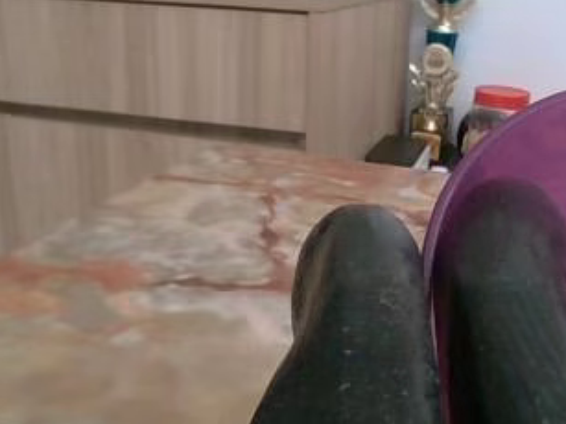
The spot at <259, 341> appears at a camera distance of 46.3cm.
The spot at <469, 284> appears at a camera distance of 7.7cm.
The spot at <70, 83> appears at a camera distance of 108.9cm.
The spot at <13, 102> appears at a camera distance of 113.5cm.
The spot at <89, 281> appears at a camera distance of 54.6cm.
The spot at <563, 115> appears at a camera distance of 10.6cm.
